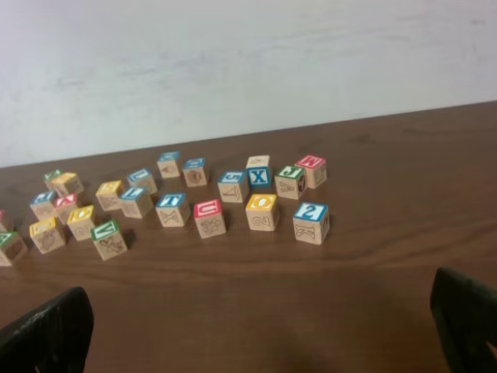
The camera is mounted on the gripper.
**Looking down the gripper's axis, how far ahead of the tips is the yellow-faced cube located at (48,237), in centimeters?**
about 27.5 centimeters

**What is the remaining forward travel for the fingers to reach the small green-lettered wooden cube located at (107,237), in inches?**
about 9.7 inches

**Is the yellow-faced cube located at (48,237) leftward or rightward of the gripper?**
left

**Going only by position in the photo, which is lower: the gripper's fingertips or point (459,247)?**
the gripper's fingertips

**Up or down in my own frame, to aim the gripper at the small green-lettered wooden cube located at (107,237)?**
down

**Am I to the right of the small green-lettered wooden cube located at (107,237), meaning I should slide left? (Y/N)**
Y

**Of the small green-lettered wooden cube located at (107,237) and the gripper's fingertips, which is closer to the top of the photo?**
the small green-lettered wooden cube located at (107,237)

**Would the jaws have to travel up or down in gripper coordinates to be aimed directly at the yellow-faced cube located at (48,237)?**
down

